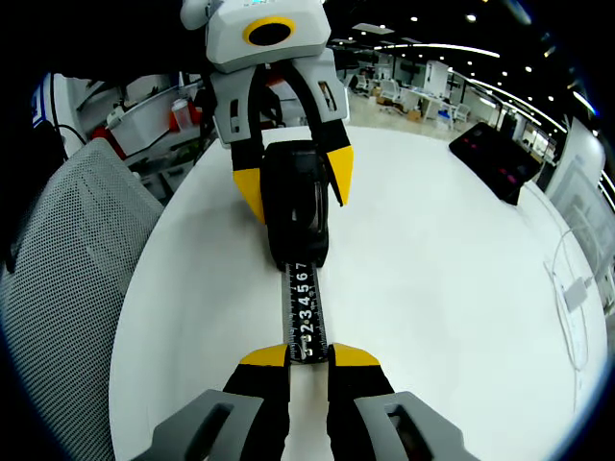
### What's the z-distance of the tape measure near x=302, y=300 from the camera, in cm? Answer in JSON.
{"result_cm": 13.7}

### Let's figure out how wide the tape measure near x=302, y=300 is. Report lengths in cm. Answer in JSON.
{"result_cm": 2.3}

